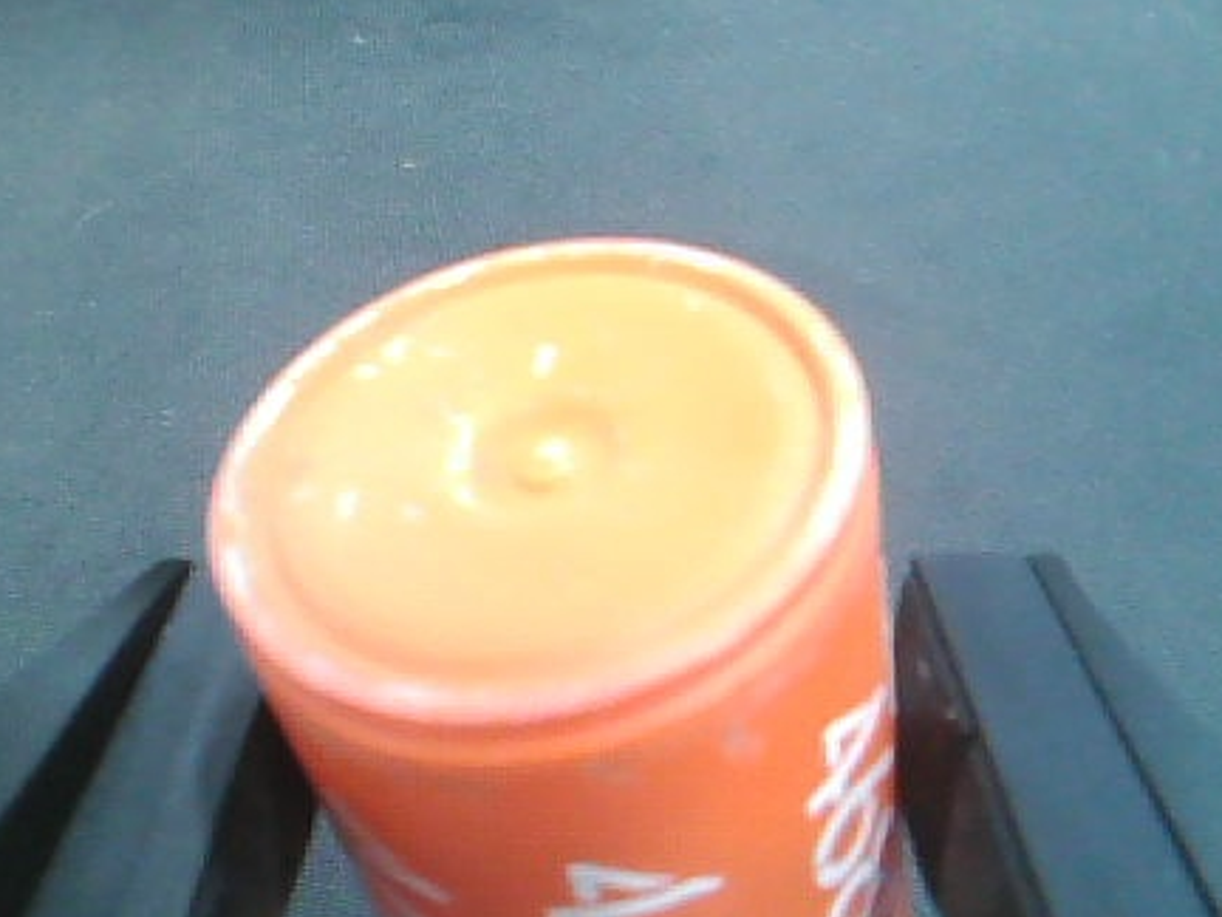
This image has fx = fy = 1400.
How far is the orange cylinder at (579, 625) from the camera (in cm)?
10.0
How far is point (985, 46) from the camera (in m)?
0.765
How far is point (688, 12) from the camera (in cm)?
79.2
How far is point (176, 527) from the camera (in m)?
0.521
